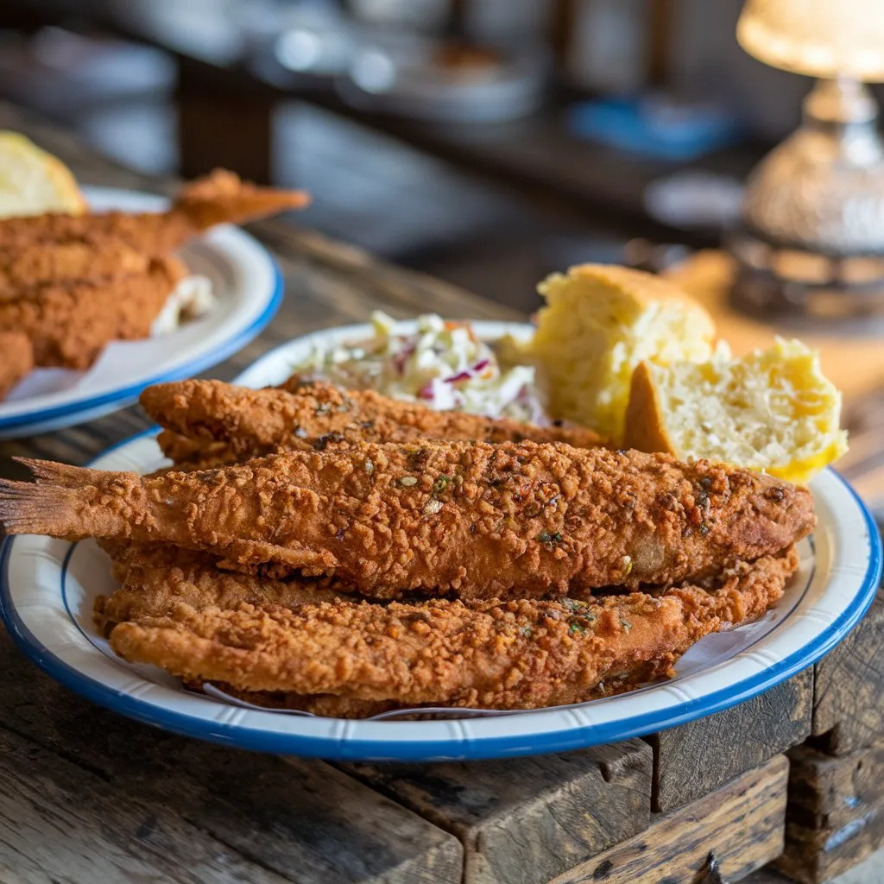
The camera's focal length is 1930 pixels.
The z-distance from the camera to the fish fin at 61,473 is 0.598 m.
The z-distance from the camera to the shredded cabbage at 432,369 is 0.748 m.
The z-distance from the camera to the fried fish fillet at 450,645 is 0.574 m.
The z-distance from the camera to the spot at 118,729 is 0.601 m.
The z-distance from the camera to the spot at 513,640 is 0.576 m.
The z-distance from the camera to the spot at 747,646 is 0.601 m.
